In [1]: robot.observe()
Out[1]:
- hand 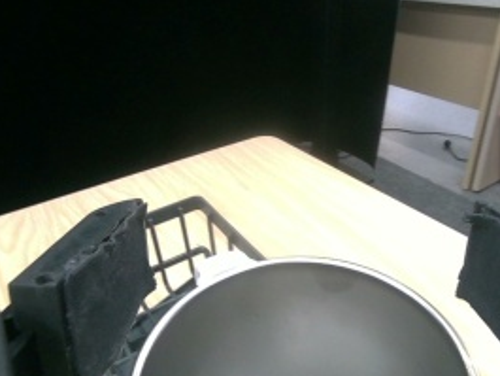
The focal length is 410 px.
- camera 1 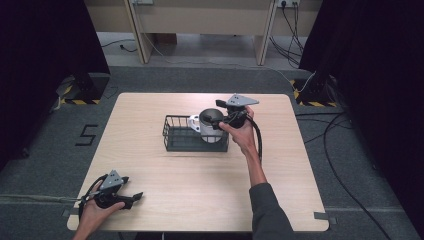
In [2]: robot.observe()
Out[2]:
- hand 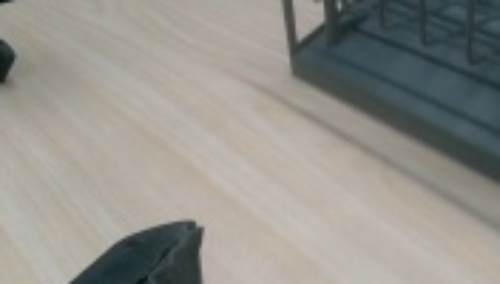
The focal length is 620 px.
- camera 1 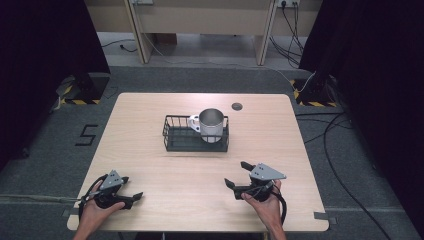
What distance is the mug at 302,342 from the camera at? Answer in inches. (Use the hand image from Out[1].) 5.7 in.
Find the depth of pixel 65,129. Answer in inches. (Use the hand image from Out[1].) 33.3 in.
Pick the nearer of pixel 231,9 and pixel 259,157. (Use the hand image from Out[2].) Pixel 259,157.
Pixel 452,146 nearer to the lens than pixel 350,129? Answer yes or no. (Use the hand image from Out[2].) Yes.
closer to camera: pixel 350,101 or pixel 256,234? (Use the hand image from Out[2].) Pixel 256,234.
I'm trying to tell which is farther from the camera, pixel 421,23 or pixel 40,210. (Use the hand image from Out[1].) Pixel 421,23.
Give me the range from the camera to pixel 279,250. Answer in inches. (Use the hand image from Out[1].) 15.0 in.
